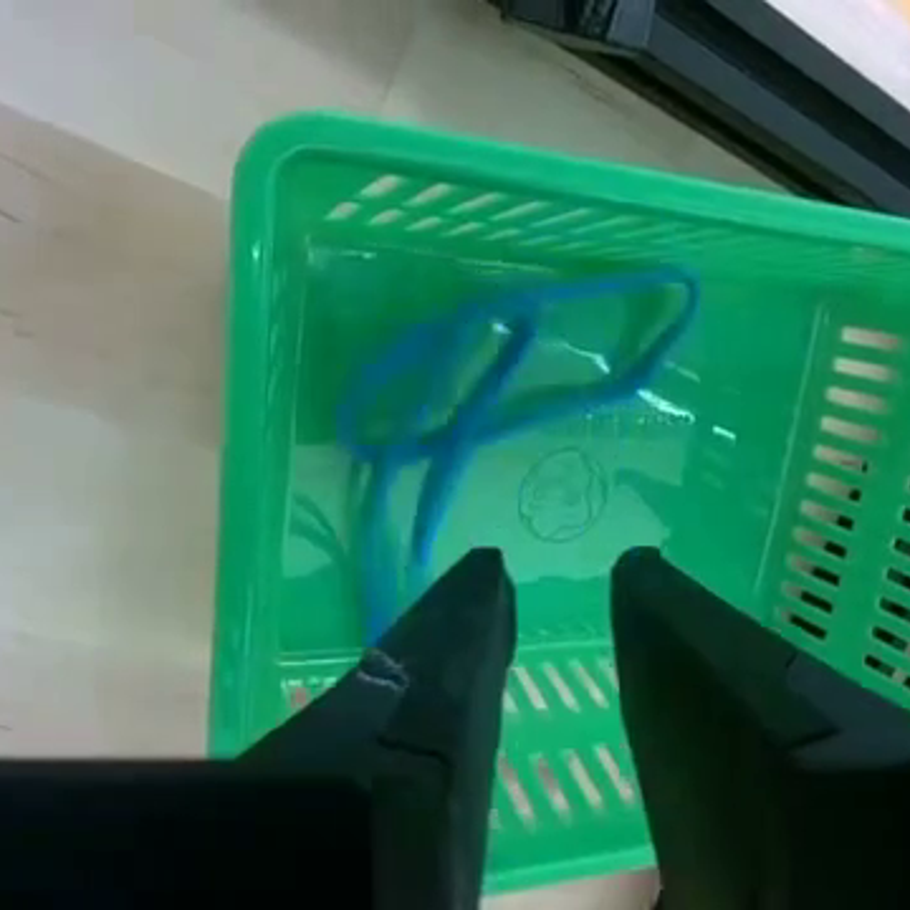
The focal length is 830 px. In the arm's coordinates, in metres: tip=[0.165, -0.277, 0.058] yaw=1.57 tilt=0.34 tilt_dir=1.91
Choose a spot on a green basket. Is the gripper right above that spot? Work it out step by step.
Green basket: pixel (832, 456)
Going straight down, the gripper lands at: (442, 464)
Offset right in the image ≈ 0.094 m
Offset up in the image ≈ -0.004 m
Image right, in the arm's axes = (cos(yaw), sin(yaw)) = (cos(1.57), sin(1.57)) = (0.001, 1.000)
Image up, in the arm's axes = (-sin(yaw), cos(yaw)) = (-1.000, 0.001)
Move = offset right * image right + offset up * image up = 0.094 * (0.001, 1.000) + (-0.004) * (-1.000, 0.001) = (0.004, 0.094) m
Goal = tip + move = (0.165, -0.277) + (0.004, 0.094) = (0.169, -0.183) m
Length of the move = sqrt(0.004^2 + 0.094^2) = 0.094 m
Lined up (within 0.02 m)? 0.094 >= 0.02, so no
